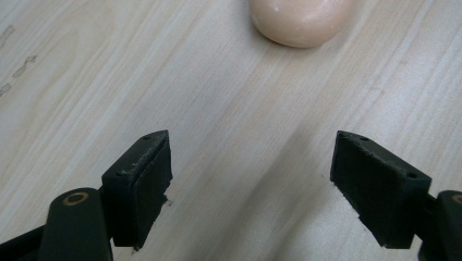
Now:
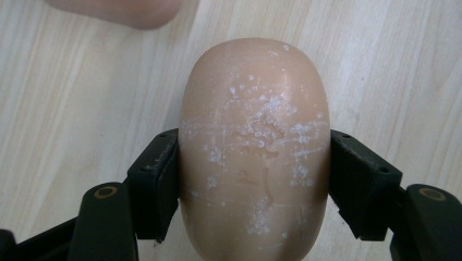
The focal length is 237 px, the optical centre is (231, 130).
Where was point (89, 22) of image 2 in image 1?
out of view
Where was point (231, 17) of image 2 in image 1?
out of view
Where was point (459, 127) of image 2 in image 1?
out of view
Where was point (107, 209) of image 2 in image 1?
on the gripper
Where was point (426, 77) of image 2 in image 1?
out of view
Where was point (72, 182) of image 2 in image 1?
out of view
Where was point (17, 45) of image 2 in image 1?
out of view
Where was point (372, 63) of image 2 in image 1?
out of view
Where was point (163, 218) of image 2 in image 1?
on the gripper
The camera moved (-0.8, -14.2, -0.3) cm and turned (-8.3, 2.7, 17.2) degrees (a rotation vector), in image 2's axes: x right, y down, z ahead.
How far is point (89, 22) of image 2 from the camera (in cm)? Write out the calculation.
Same point in image 1: out of view, so can't triangulate
Depth by eye ≈ 13.3 cm
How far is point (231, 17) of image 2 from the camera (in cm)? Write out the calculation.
Same point in image 1: out of view, so can't triangulate
Depth by eye ≈ 13.1 cm
